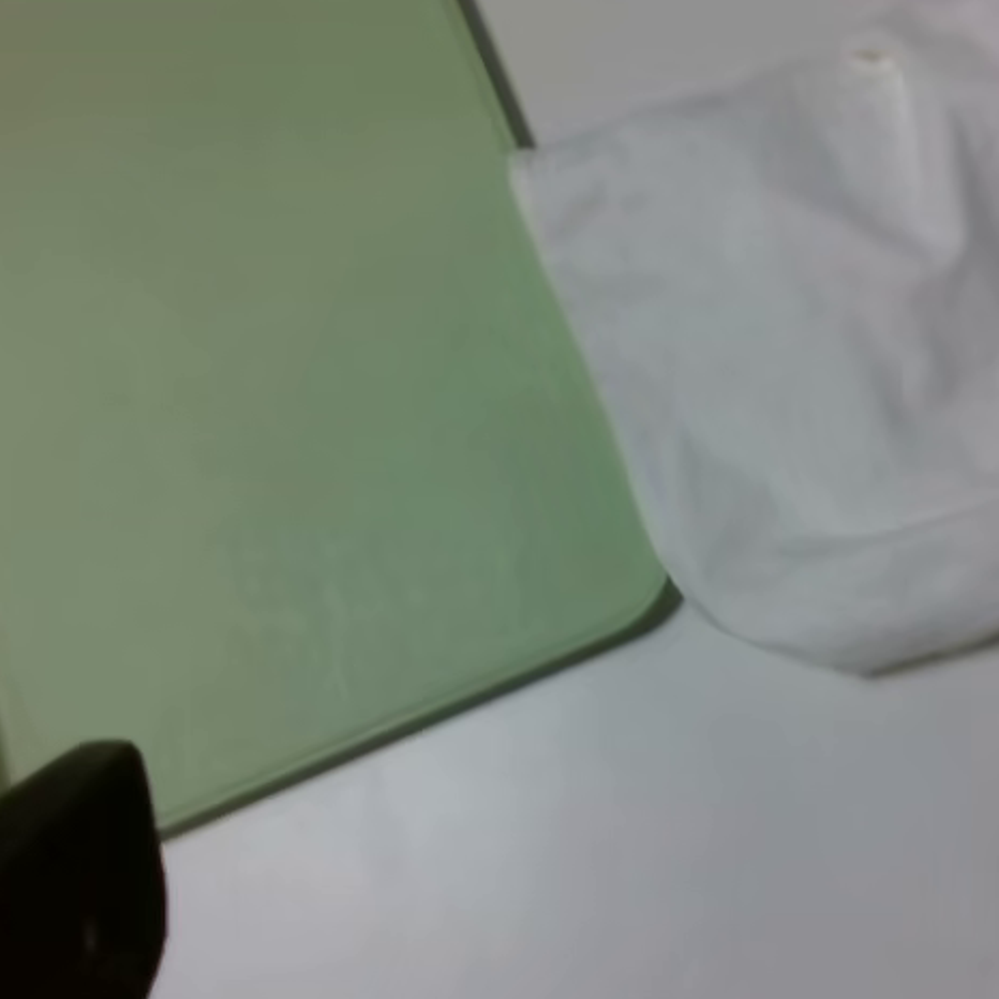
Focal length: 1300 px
1. Which way is the light-green plastic tray at <288, 489> from the gripper, left or right?
Left
2. Which way is the white cloth at <940, 303> from the gripper, left or right?
Right
3. After going 81 cm forward, am I still short of the light-green plastic tray at <288, 489>? True or false?
False
4. How far must you still advance to be level with the white cloth at <940, 303> (centimetres)?
About 33.7 cm
